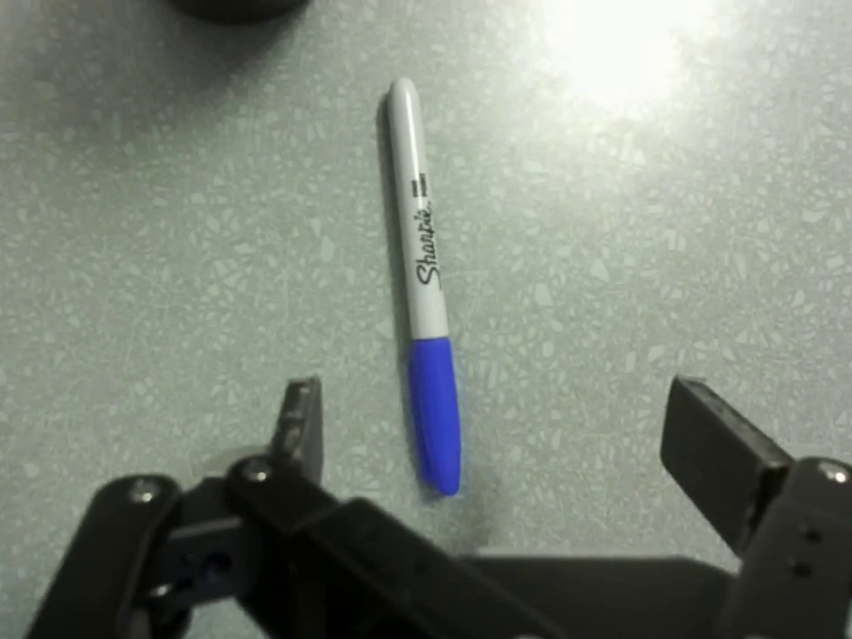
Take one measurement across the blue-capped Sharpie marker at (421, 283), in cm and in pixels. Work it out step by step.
Physical size ≈ 13.8 cm
Endpoints: (398, 80), (445, 494)
Size in pixels = √((445 - 398)² + (494 - 80)²) = 417 px
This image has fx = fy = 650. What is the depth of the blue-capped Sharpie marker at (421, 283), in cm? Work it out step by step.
Depth = focal length × physical size / size in pixels = 650 × 13.8 / 417 = 21.5 cm
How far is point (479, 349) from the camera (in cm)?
22.2
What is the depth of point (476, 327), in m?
0.22
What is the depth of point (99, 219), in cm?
21.6
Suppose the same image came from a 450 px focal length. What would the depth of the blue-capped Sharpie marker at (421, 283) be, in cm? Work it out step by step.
Depth = focal length × physical size / size in pixels = 450 × 13.8 / 417 = 14.9 cm
